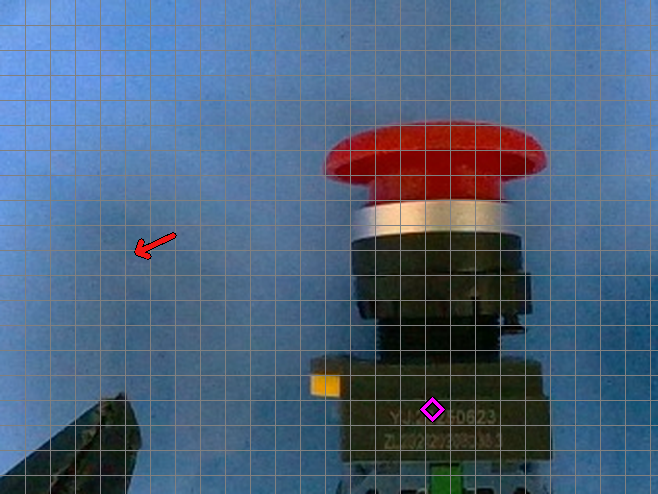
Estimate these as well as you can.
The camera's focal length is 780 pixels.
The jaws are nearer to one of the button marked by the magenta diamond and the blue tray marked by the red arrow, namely the button.
